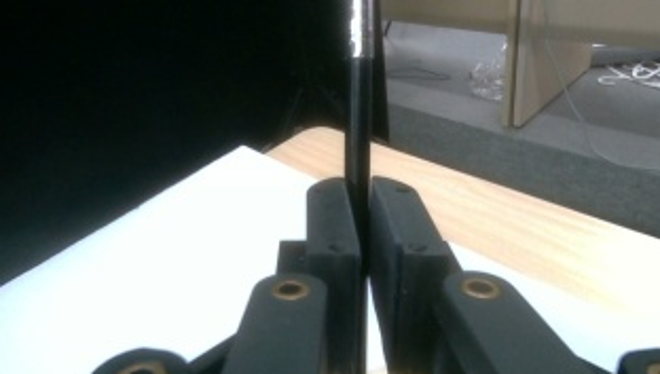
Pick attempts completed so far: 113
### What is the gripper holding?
A thin black rod-like object

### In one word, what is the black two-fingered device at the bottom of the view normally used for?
Gripping

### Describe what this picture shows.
A dark gripper holds a thin, upright black stick with a shiny section near the top, over a white surface on a light wooden table, with a grey floor and some cables in the background.

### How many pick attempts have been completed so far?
113 pick attempts

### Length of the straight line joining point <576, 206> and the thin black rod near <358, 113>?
5 ft

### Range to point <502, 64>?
7 ft

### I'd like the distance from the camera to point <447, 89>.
7 ft

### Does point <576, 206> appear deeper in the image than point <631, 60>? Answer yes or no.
No

